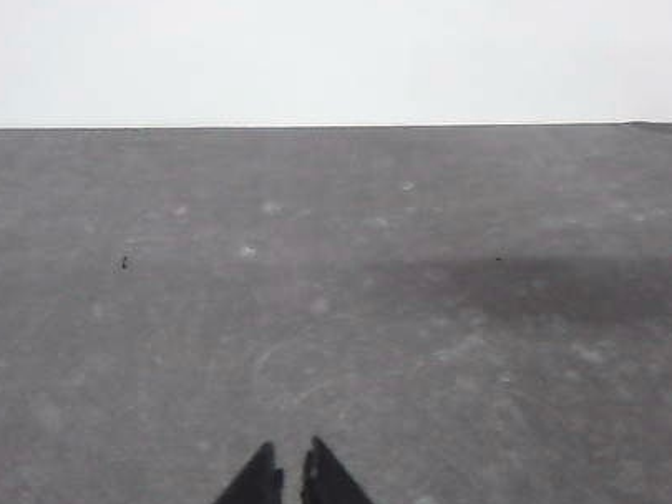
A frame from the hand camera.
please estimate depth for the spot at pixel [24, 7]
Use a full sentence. Measured from the camera, the spot at pixel [24, 7] is 667 millimetres away.
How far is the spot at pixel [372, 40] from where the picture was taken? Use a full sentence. Along the camera's viewing axis, the spot at pixel [372, 40] is 710 millimetres out.
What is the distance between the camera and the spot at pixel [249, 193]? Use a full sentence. The spot at pixel [249, 193] appears at a camera distance of 581 millimetres.
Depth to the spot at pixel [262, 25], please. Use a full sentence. The camera sees the spot at pixel [262, 25] at a depth of 694 millimetres.
